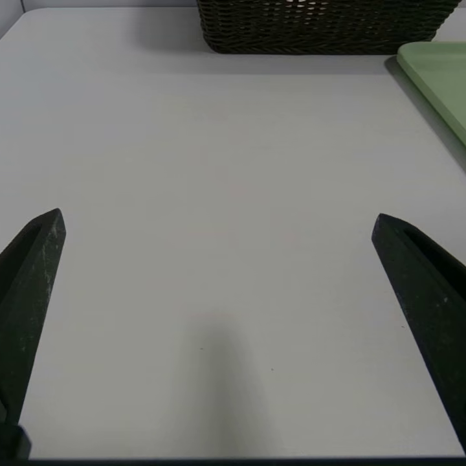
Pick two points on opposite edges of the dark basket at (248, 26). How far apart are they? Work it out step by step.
Actual span ≈ 23.7 cm
Opposite edges: (202, 27), (438, 27)
Apparent span = 438 − 202 = 236 px
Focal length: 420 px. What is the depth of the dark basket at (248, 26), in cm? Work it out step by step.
Distance from the camera = focal length × actual span / apparent span = 420 × 23.7 / 236 = 42.2 cm
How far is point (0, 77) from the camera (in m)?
0.409
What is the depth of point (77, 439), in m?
0.167
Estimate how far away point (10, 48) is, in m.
0.463
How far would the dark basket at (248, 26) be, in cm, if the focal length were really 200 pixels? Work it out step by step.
Distance from the camera = focal length × actual span / apparent span = 200 × 23.7 / 236 = 20.1 cm
